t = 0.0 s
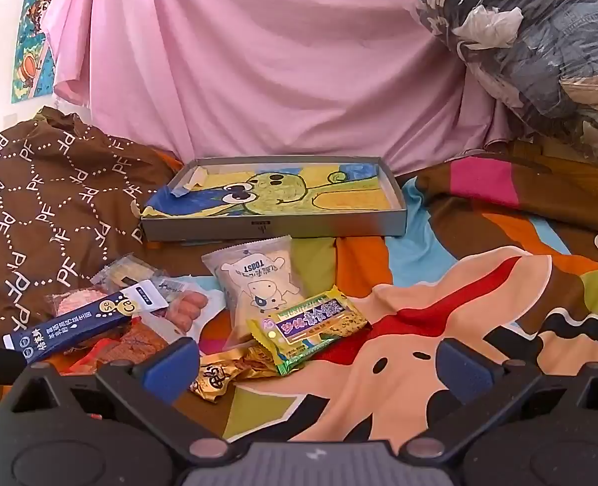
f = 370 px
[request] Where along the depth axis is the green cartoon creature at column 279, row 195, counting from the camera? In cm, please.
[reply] 58.4
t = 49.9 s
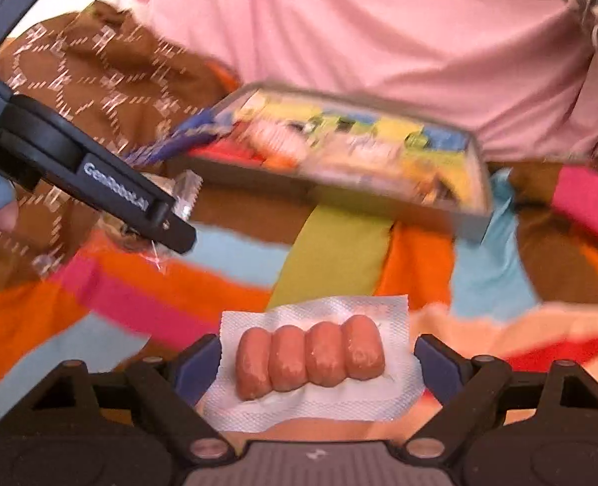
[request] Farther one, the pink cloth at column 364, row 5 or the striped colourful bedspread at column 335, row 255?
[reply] pink cloth
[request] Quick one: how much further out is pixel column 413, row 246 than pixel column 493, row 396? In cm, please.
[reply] 24.6
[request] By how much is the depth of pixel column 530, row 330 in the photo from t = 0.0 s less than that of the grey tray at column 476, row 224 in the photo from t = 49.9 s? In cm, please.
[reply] 9.1
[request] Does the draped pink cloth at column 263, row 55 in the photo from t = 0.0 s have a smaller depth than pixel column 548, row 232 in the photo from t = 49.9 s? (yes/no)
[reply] no
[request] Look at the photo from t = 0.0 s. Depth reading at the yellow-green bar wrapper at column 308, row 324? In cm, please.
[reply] 31.9
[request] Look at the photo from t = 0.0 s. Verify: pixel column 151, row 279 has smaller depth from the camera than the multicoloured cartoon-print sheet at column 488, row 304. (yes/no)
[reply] no
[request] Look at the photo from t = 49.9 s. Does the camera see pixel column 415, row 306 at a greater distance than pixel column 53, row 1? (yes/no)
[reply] no
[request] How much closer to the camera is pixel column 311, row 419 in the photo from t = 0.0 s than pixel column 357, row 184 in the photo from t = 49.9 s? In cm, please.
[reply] 9.4
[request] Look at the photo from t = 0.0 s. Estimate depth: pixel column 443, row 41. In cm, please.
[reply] 50.9
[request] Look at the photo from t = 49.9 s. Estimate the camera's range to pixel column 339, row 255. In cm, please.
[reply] 31.0
